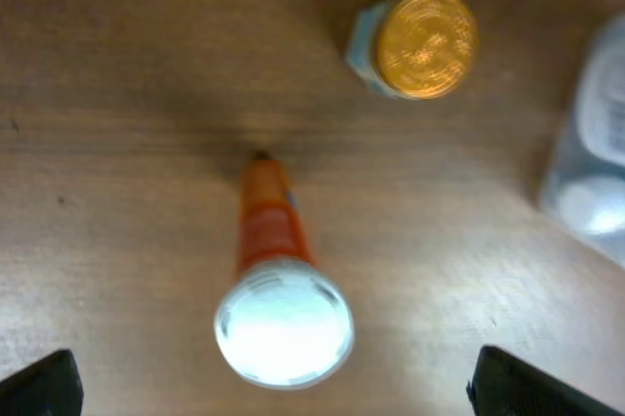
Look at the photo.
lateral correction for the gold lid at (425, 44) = right 5.8 cm
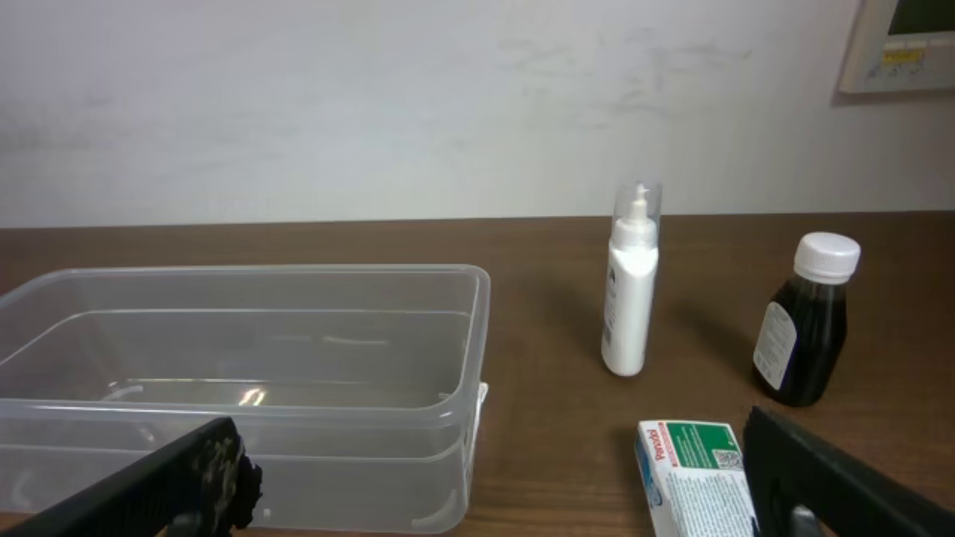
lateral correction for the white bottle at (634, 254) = right 10.2 cm
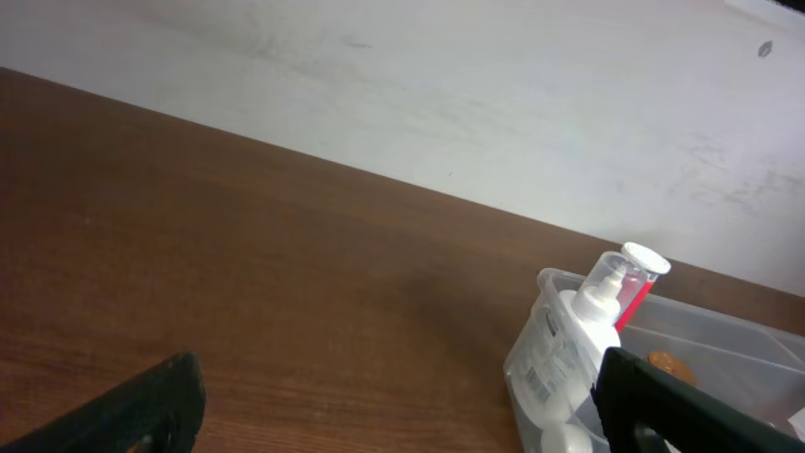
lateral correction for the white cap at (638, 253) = right 17.1 cm
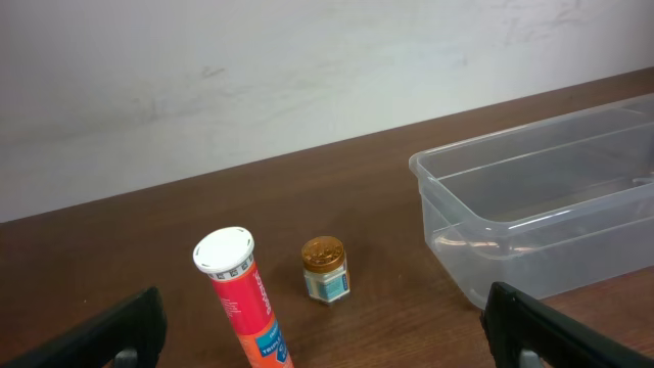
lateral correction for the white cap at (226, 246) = left 5.4 cm
